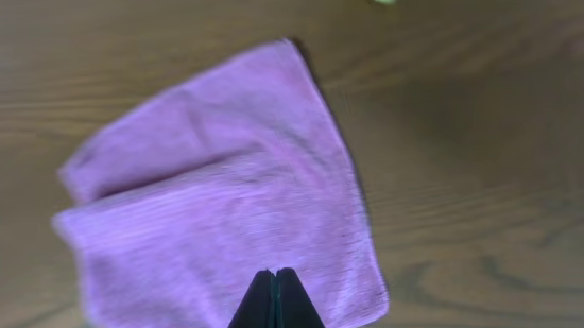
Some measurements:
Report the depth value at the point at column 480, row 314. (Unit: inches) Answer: Approximately 12.4 in.
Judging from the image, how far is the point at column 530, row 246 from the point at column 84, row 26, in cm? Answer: ~53.4 cm
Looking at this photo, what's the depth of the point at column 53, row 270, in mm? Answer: It's about 347 mm away.
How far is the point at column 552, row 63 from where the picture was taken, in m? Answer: 0.357 m from the camera.
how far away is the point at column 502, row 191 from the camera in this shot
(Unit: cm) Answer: 33.6 cm, roughly.
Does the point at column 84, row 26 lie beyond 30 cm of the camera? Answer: yes
